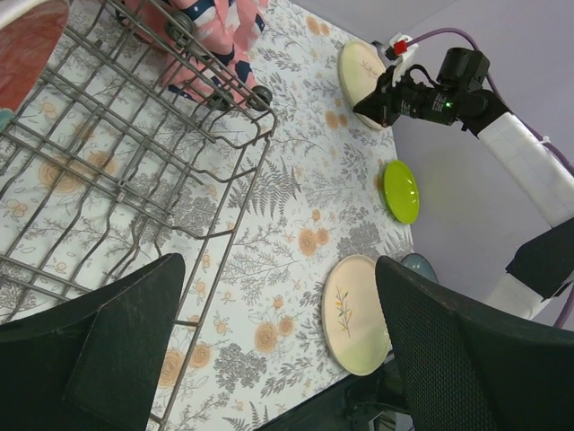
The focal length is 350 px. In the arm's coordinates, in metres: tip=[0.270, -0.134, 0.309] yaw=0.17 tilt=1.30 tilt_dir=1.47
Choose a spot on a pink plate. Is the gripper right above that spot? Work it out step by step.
Pink plate: at (32, 24)
Spot straight below the gripper: (77, 299)
Offset right in the image ~ -0.095 m
Offset up in the image ~ 0.164 m
Image right, in the arm's axes = (cos(yaw), sin(yaw)) = (cos(0.17), sin(0.17)) = (0.986, 0.169)
Image up, in the arm's axes = (-sin(yaw), cos(yaw)) = (-0.169, 0.986)
Move = offset right * image right + offset up * image up = -0.095 * (0.986, 0.169) + 0.164 * (-0.169, 0.986) = (-0.121, 0.146) m
Goal = tip + move = (0.270, -0.134) + (-0.121, 0.146) = (0.149, 0.012) m
Distance to move = sqrt((-0.121)**2 + 0.146**2) = 0.190 m
Lined up (within 0.02 m)? 0.190 >= 0.02, so no
